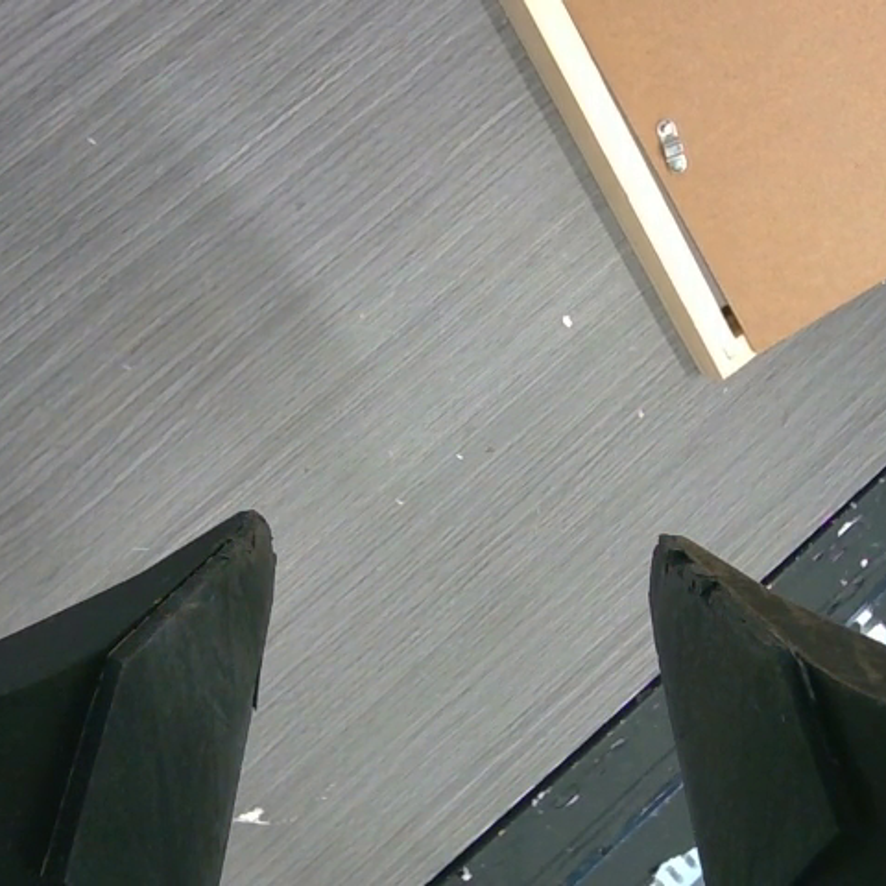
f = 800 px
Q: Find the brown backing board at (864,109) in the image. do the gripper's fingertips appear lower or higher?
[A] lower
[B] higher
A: A
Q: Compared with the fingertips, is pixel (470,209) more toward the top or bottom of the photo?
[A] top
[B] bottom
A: A
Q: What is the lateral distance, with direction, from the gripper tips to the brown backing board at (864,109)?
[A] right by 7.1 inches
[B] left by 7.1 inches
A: A
